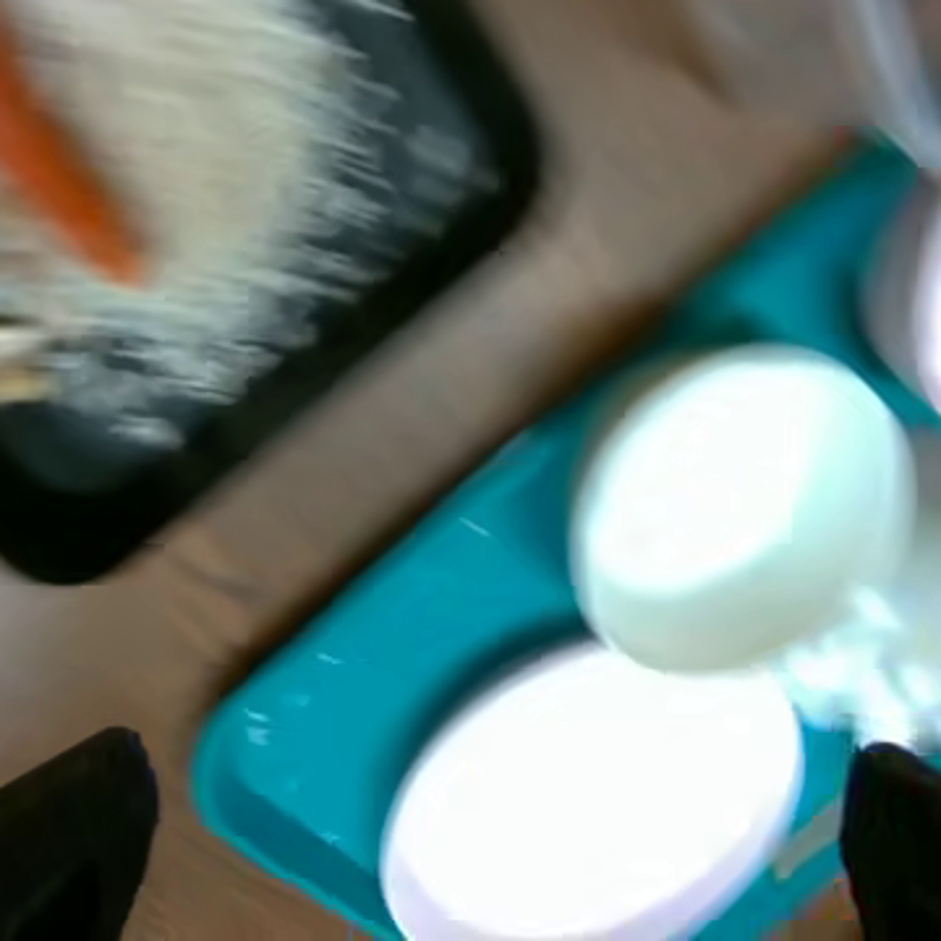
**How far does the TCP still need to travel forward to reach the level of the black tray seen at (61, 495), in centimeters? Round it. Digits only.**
15

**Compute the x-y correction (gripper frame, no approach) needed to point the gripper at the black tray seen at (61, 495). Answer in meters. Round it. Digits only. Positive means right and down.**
[-0.13, 0.05]

